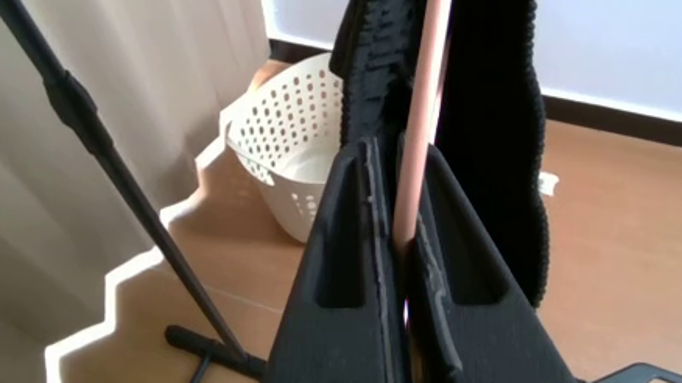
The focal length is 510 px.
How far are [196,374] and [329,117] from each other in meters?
0.72

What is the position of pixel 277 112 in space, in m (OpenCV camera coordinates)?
(-0.162, -0.203, 1.291)

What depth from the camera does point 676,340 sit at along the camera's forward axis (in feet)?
3.61

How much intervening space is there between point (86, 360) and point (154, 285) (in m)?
0.23

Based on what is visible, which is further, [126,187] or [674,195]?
[674,195]

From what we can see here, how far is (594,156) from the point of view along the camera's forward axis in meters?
1.41

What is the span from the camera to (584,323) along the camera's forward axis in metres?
1.15

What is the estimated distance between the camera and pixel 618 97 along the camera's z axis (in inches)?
52.46

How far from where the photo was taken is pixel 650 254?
1226mm

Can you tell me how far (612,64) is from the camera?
125.9cm

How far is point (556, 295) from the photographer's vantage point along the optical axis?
1.19 metres

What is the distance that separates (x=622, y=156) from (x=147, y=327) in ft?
4.45

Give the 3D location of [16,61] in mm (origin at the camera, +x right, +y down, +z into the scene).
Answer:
(-528, -212, 810)

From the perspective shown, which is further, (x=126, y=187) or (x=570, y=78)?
(x=570, y=78)

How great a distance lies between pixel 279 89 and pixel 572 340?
90.6 cm

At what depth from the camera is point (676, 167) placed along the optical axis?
53.48 inches

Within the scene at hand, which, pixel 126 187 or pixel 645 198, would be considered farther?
pixel 645 198

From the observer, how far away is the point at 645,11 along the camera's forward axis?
1123 mm

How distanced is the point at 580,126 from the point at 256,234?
99.9cm

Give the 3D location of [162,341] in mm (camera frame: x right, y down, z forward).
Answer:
(-426, 359, 1212)

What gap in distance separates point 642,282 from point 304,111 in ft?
3.08
